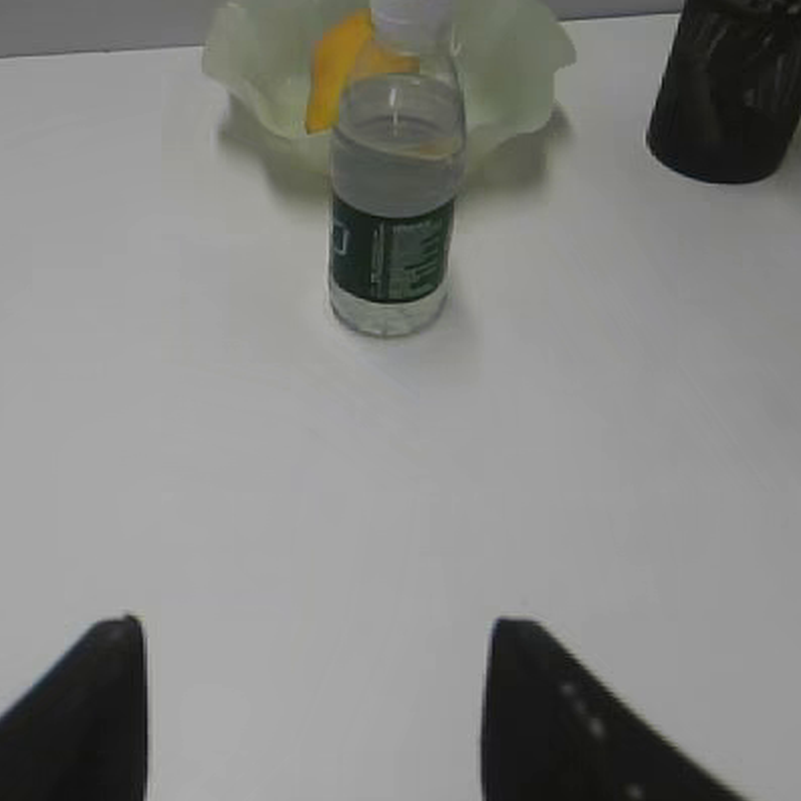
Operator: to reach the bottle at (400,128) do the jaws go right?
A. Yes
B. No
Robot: A.
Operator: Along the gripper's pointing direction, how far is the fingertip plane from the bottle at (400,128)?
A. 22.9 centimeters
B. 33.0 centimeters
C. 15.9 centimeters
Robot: B.
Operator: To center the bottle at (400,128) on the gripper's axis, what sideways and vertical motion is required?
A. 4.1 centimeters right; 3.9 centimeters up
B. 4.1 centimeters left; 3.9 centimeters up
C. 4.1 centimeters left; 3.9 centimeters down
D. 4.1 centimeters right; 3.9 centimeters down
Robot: A.
